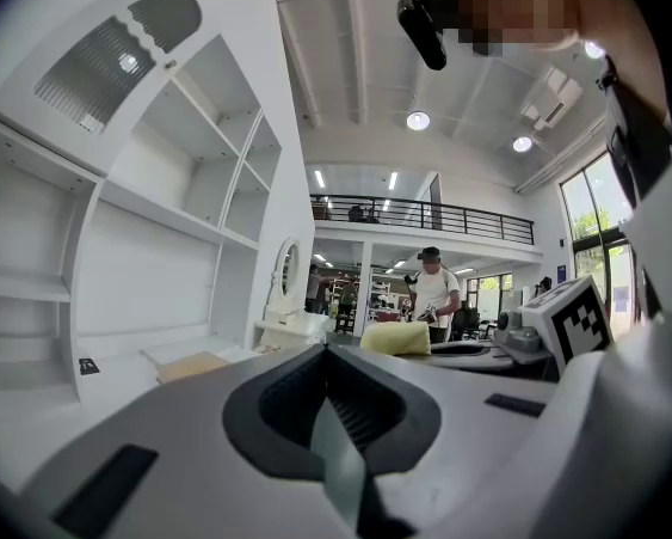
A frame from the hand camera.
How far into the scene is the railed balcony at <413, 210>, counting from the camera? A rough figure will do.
4.7 m
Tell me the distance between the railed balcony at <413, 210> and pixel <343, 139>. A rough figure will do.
3.0 m
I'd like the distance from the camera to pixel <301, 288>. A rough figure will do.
2.4 m
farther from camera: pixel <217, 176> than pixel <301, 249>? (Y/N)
N
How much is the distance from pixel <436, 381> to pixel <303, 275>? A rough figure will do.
2.5 m
